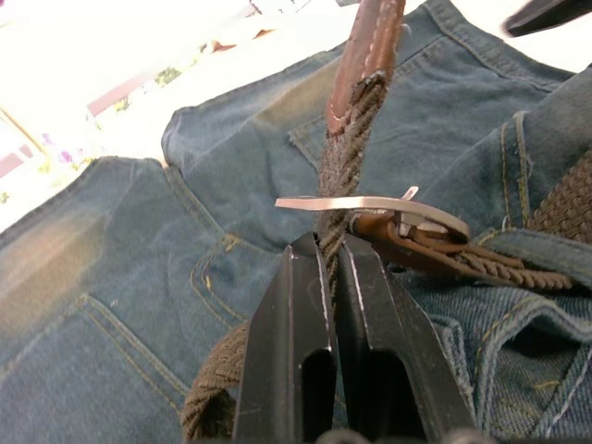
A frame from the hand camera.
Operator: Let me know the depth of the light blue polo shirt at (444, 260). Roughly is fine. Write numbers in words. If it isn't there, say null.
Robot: null
Operator: Which is further off, point (520, 243) or point (479, 33)?
Robot: Point (479, 33).
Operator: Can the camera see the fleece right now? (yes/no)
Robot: No.
Operator: Locate the braided belt with one point. If it isn't there, say null.
Robot: (344, 157)
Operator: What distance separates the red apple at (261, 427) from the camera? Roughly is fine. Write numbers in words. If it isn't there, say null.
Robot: null
